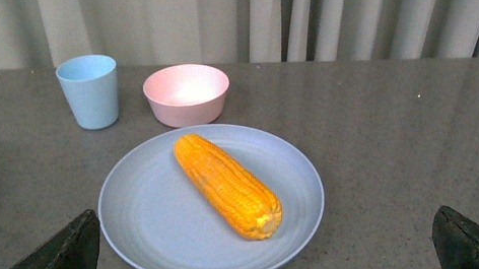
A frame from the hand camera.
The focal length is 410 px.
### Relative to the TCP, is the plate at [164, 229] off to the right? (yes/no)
No.

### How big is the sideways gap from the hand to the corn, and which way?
For the corn: 0.4 centimetres to the left.

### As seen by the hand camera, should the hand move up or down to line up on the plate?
The answer is down.

